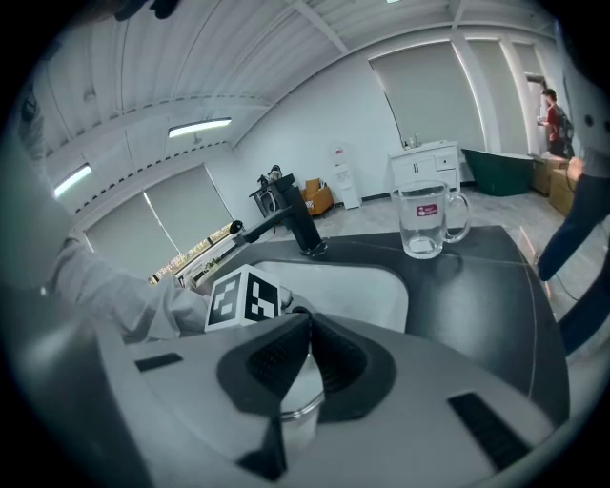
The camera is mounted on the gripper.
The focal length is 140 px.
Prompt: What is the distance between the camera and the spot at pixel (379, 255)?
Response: About 0.227 m.

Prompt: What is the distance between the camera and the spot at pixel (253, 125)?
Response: About 2.811 m.

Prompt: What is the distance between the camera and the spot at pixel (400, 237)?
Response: About 0.240 m.

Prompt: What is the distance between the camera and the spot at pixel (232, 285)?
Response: About 0.141 m.

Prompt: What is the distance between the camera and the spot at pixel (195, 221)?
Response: About 3.066 m.

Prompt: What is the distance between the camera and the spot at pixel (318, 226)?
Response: About 2.595 m.

